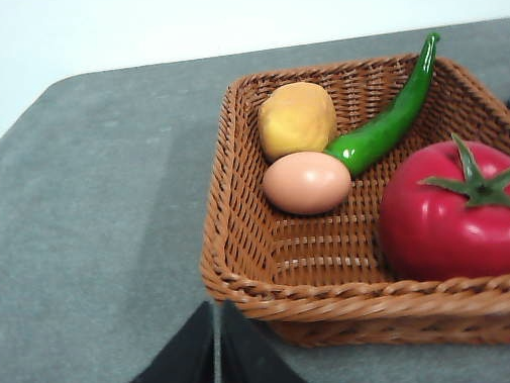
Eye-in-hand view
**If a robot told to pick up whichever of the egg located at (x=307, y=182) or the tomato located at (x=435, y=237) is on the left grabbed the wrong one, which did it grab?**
The tomato.

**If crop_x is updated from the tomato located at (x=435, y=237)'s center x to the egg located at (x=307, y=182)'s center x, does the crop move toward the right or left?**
Left.

